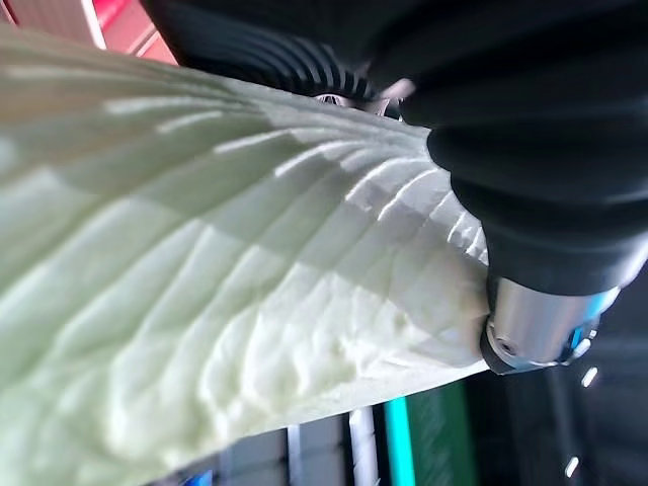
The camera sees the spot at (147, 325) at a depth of 7.7 centimetres.
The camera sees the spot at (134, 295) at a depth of 7.6 centimetres.
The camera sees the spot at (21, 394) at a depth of 6.0 centimetres.
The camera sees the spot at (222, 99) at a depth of 9.0 centimetres.
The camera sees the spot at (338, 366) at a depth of 8.9 centimetres.
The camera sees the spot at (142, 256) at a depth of 7.7 centimetres.
